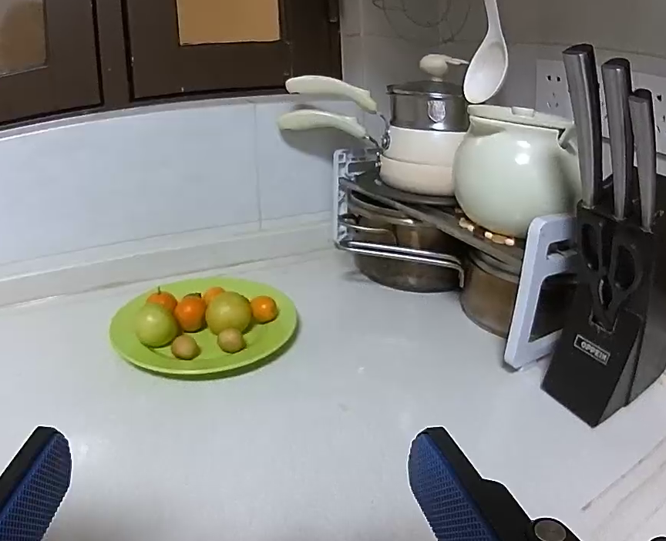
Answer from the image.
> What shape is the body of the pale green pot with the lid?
The body of the pot is rounded.
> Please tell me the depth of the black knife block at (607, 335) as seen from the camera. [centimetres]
38.6 centimeters
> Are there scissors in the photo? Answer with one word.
Yes
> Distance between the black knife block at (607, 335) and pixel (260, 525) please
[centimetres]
34.1 centimeters
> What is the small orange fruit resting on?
The small orange fruit is resting on a green plate.
